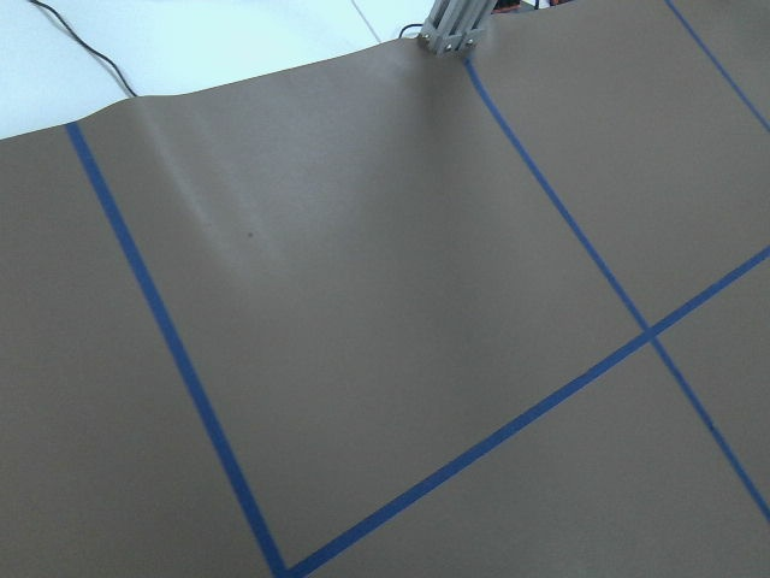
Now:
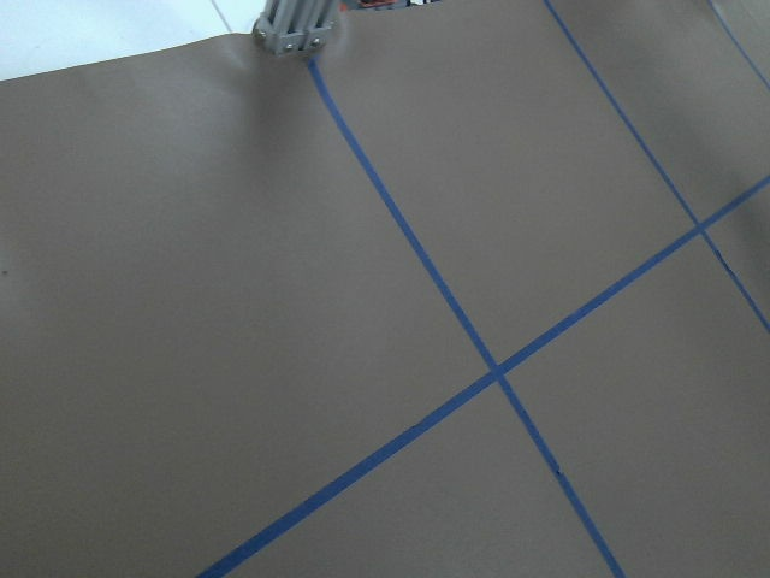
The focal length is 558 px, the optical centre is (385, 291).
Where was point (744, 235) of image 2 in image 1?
out of view
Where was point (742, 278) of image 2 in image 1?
out of view
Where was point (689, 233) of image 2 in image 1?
out of view
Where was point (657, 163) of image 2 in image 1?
out of view
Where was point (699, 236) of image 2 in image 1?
out of view
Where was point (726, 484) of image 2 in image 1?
out of view
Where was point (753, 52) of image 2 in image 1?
out of view
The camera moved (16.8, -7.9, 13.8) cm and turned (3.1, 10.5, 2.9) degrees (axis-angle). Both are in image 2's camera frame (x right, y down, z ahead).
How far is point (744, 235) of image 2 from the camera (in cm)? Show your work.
Same point in image 1: out of view, so can't triangulate
Estimated depth ≈ 68.6 cm
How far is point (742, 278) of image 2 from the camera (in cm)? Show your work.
Same point in image 1: out of view, so can't triangulate
Estimated depth ≈ 65.6 cm
